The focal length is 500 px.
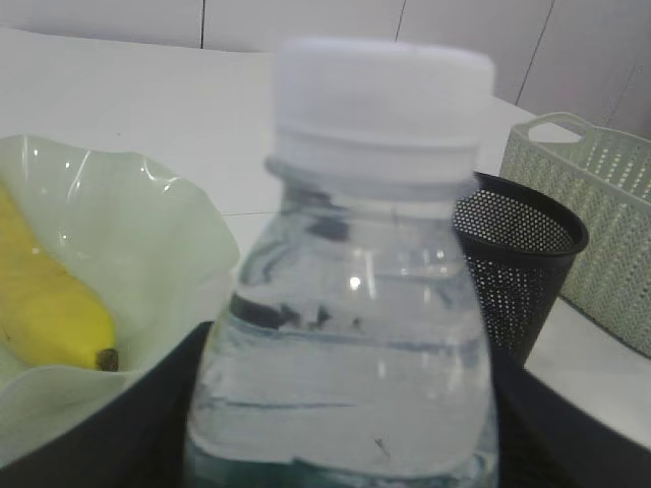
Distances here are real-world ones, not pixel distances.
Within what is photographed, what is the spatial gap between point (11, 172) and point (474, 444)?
0.30 m

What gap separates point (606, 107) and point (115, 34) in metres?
1.12

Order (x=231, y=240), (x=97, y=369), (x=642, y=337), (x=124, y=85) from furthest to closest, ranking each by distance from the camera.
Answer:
(x=124, y=85), (x=642, y=337), (x=231, y=240), (x=97, y=369)

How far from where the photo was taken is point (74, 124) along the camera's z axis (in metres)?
0.47

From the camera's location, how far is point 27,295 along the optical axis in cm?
21.8

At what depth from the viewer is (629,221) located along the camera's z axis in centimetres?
31.1

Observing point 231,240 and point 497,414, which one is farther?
point 231,240

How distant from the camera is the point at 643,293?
0.31 m

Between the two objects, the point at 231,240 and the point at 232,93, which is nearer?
the point at 231,240

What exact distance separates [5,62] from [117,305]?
1.598 feet

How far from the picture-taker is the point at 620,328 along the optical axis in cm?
32.9

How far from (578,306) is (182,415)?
33.8 centimetres

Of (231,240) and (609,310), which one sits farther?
(609,310)

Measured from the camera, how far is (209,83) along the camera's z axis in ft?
2.18

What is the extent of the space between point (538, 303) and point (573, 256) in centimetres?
2.4

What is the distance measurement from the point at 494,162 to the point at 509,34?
1.753ft

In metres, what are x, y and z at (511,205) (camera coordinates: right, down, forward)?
(0.096, -0.011, 0.261)

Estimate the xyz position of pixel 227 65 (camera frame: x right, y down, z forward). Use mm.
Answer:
(-149, -245, 759)

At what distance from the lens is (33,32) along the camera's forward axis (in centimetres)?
74.5

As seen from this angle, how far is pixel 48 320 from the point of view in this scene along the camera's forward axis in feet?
0.68

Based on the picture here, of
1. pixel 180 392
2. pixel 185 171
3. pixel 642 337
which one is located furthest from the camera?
pixel 185 171

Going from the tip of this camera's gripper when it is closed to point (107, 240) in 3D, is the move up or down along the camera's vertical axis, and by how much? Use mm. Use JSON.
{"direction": "up", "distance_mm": 24}

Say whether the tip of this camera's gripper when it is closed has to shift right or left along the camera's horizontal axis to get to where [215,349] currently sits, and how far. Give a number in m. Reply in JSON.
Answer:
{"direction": "left", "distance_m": 0.026}

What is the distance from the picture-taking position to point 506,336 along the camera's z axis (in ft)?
0.74

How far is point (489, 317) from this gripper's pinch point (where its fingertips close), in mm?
123

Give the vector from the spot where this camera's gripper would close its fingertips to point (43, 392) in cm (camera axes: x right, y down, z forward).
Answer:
(-10.5, 2.8, 6.3)

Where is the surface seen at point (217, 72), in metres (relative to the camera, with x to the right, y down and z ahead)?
(-0.155, -0.221, 0.717)
